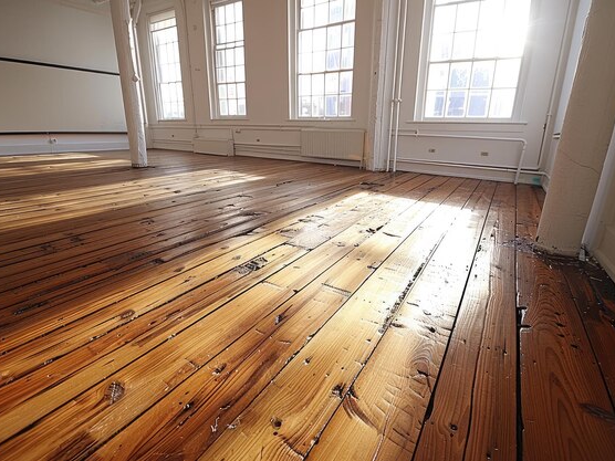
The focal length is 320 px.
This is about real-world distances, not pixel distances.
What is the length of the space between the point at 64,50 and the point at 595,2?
956cm

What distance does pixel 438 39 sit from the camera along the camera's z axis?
4378 millimetres

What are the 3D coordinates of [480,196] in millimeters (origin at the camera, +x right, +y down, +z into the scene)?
(1831, -362, 3307)

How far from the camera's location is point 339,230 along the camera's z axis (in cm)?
216

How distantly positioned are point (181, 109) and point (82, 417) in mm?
8488

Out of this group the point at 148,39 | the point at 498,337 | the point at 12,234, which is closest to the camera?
the point at 498,337

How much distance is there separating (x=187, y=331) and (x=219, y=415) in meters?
0.39

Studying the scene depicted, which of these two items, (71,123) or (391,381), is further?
(71,123)

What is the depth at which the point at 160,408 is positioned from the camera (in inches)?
31.1

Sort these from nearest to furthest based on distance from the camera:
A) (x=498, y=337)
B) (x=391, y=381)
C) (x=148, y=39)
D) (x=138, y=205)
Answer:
(x=391, y=381)
(x=498, y=337)
(x=138, y=205)
(x=148, y=39)

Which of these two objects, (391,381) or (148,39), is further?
(148,39)

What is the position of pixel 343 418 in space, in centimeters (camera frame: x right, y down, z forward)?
(9, 45, 76)

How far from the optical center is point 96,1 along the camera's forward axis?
24.4 ft

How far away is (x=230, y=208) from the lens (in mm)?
2721

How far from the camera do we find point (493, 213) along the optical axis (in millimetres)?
2621

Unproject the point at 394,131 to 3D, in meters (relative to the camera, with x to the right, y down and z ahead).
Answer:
(1.34, -1.53, 4.87)

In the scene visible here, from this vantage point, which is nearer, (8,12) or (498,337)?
(498,337)

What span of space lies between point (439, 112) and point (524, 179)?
1.49m

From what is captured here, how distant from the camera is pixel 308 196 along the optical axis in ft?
10.5

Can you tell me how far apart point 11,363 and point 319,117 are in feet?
18.1

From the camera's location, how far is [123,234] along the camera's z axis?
2.07 m

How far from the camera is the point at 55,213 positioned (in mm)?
2547

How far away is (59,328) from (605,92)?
253 centimetres
